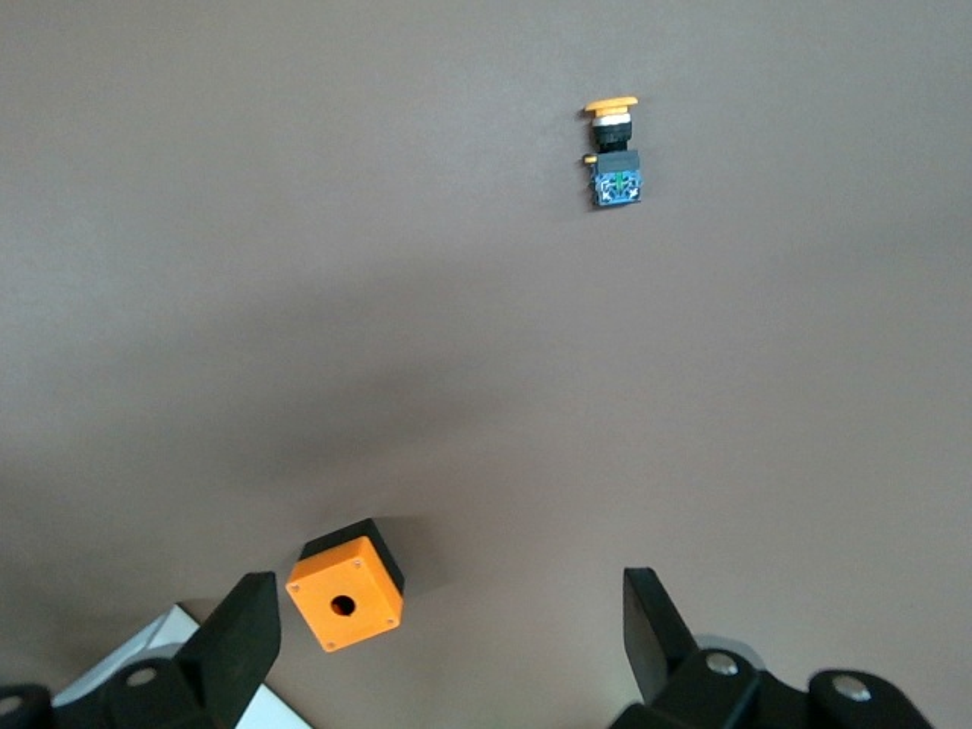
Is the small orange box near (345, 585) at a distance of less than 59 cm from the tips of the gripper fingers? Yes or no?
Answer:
Yes
